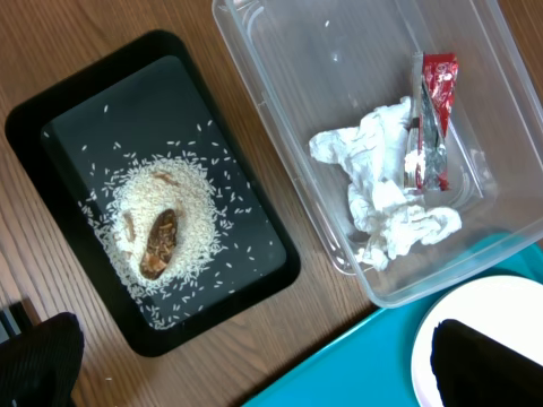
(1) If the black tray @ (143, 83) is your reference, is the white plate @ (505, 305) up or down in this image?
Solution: Down
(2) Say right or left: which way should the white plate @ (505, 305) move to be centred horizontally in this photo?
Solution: Left
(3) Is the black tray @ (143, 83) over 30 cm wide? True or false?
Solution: False
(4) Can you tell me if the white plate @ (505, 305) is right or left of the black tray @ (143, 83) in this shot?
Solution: Right
